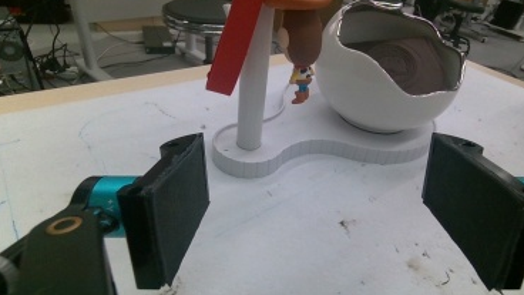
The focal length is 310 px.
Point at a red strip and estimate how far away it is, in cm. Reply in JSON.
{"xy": [237, 32], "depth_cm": 17.2}
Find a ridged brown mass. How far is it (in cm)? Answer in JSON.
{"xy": [407, 59], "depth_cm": 32.0}
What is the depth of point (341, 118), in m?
0.311
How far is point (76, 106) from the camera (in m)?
0.287
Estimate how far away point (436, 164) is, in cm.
10.2
